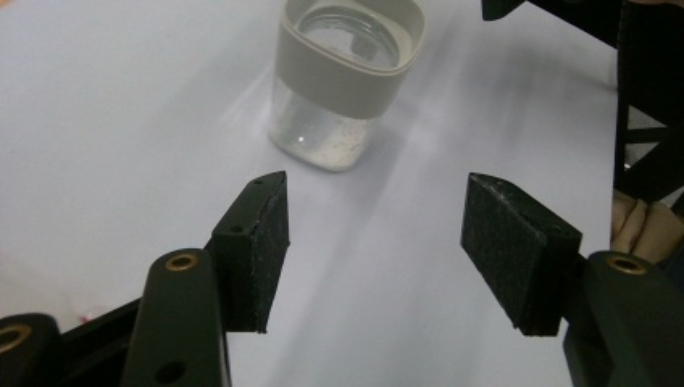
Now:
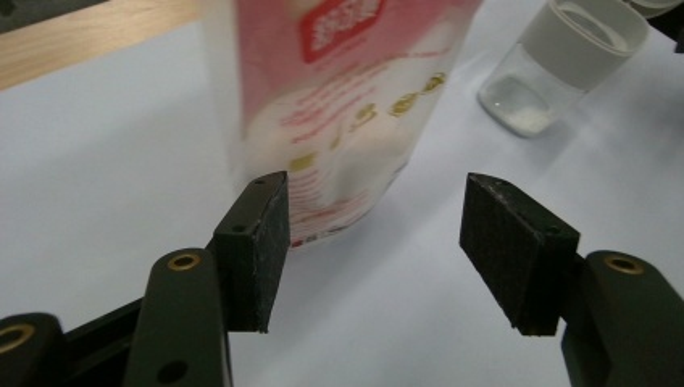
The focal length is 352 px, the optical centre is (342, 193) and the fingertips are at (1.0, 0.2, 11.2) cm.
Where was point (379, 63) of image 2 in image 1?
out of view
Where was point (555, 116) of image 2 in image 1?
[361, 146]
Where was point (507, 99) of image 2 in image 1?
[305, 133]
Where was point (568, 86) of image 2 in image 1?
[351, 119]
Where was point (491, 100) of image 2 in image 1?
[283, 139]
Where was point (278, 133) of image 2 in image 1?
out of view
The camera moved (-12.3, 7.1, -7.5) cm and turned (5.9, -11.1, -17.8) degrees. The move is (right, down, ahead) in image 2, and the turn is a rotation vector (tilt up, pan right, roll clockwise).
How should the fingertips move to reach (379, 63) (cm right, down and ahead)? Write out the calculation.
In image 1: out of view, so can't triangulate
Depth ≈ 12.1 cm
Right of the camera = (x - centre x) × depth / focal length = (379 - 342) × 12.1 / 352 = 1.3 cm
Down from the camera = (y - centre y) × depth / focal length = (63 - 193) × 12.1 / 352 = -4.5 cm
From the fingertips = (right, down, depth) - fingertips = (1.3, -4.5, 12.1) - (1.0, 0.2, 11.2) = (0.3, -4.7, 0.9) cm
Between the fingers? no
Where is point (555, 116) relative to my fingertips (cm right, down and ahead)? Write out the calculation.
In image 1: (361, 146)
Lens distortion: small
Corrected for the turn = (361, 146) rotated by (-5.9, 11.1, 17.8) degrees = (438, 200)
Shift in x = 438 - 555 = -117 px
Pixels from centre = 438 - 342 = 96 px
Depth = (focal length × move right - pixels from centre × move ahead) / shift = (352 × (-12.3) - 96 × (-7.5)) / (-117) = (-4329.6 - (-720)) / (-117) = -3609.6 / (-117) = 30.9 cm
Right of the camera ≈ 19.0 cm
Down from the camera ≈ -6.8 cm
From the fingertips = (right, down, depth) - fingertips = (19.0, -6.8, 30.9) - (1.0, 0.2, 11.2) = (18.0, -7.0, 19.7) cm
Between the fingers? no
